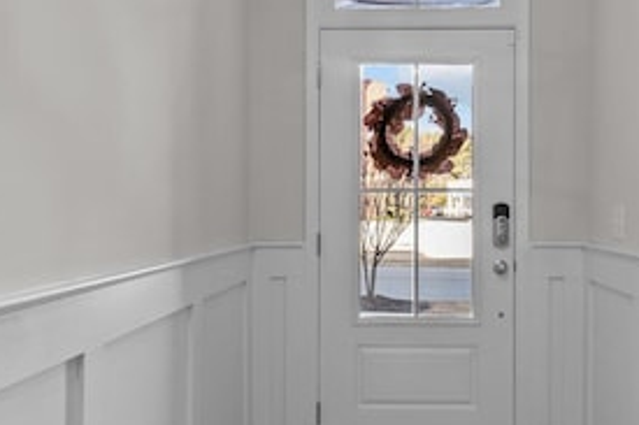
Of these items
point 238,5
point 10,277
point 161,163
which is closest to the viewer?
point 10,277

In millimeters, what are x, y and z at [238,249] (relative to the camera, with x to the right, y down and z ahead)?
(-325, 150, 3691)

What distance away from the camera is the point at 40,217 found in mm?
1734

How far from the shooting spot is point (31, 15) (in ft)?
5.54

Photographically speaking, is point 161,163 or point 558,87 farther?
point 558,87

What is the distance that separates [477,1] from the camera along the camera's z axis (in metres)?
3.98

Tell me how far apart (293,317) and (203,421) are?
3.36 feet

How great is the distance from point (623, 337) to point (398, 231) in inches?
46.5

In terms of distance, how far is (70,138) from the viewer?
1.89m

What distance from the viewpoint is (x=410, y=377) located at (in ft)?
13.2

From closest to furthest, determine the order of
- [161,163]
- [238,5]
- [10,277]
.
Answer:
1. [10,277]
2. [161,163]
3. [238,5]

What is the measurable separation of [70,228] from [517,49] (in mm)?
2583

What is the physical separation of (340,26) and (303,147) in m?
0.57

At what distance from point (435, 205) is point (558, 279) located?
2.11ft

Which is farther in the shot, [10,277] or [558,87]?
[558,87]

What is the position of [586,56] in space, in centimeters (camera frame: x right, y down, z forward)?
(119, -69, 387)

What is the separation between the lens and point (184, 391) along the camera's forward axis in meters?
2.83

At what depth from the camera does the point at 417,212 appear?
4.02 meters

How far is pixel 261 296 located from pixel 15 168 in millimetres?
2513

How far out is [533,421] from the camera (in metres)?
3.96

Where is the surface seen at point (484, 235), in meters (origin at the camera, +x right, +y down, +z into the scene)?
(0.75, 0.10, 3.99)

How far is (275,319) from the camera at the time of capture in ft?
13.3

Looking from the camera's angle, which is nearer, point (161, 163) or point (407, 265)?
point (161, 163)
